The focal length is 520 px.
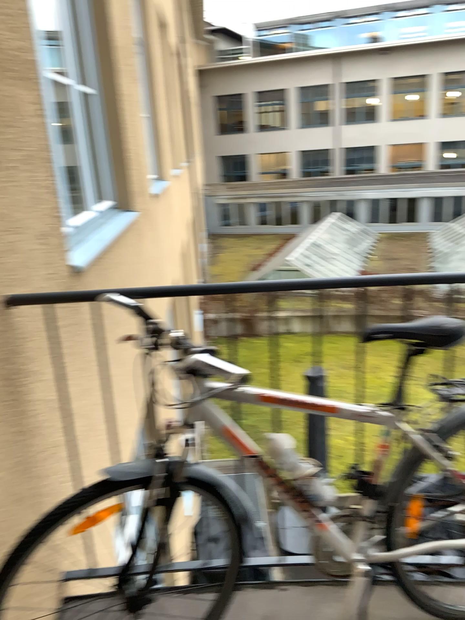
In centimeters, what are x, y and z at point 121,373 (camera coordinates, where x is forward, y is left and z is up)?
(305, 65, -41)

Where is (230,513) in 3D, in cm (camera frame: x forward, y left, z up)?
(147, 0, -60)

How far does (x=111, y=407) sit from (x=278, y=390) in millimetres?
1735

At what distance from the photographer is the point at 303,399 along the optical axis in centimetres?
129

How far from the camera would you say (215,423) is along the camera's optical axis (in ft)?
4.24

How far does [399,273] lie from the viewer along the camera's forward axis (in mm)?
1498

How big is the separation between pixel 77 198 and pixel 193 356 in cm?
310

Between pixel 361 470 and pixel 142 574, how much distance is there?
0.68 m

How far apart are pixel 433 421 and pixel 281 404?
0.45 metres

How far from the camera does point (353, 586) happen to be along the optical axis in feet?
5.32

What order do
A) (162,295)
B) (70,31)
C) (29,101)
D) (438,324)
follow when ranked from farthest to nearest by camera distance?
(70,31) → (29,101) → (162,295) → (438,324)

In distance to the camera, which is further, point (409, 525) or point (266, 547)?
point (266, 547)

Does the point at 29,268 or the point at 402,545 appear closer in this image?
the point at 402,545

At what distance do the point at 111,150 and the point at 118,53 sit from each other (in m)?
0.65

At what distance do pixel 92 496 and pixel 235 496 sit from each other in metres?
0.40

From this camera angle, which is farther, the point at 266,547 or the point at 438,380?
the point at 266,547

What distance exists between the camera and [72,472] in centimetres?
184

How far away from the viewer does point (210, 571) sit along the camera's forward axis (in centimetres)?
166

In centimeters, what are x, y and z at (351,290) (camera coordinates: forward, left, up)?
(145, -34, 4)

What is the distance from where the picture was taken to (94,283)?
2.94 metres

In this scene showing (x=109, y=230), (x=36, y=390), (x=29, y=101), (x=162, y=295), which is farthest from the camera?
(x=109, y=230)

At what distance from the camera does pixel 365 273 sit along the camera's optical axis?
1.95 meters

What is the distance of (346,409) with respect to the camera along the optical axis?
1.36 metres
